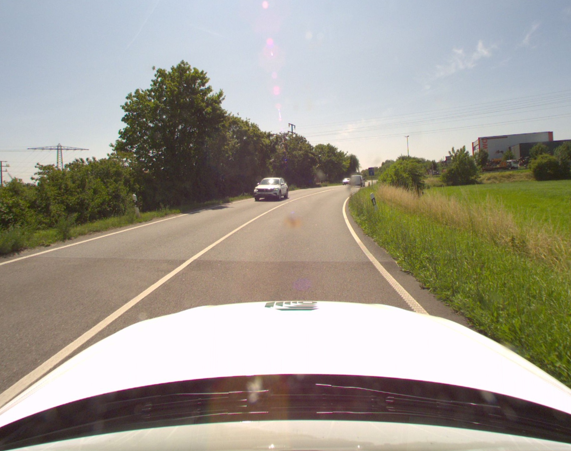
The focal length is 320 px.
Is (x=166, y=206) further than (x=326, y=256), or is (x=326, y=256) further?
(x=166, y=206)

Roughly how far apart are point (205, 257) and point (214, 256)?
23 cm

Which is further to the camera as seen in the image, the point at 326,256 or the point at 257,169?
the point at 257,169

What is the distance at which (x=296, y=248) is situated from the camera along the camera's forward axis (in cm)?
733

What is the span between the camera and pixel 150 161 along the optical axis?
57.1 ft

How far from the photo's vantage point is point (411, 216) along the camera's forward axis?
10797mm

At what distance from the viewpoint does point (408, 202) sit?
12657 mm

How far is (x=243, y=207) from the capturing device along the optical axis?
703 inches

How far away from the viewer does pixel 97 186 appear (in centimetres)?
1253

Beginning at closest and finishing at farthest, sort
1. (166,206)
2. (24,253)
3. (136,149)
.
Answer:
1. (24,253)
2. (166,206)
3. (136,149)

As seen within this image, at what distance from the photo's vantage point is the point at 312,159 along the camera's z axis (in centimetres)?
5350

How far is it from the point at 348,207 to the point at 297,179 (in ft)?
114

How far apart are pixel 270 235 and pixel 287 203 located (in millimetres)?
11454

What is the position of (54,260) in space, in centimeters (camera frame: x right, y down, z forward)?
(-450, 64, 639)

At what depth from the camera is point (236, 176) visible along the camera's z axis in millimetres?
30165

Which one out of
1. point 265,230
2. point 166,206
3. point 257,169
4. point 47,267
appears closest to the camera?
point 47,267

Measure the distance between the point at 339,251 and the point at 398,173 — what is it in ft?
69.0

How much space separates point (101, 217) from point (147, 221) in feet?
8.00

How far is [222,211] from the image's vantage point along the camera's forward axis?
51.7 feet

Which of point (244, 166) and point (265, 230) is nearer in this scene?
point (265, 230)

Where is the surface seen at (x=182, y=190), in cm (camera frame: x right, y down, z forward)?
(-637, -218, 1966)

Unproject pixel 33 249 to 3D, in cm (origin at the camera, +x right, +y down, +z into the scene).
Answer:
(-564, 50, 732)

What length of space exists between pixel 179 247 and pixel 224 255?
1.53 metres
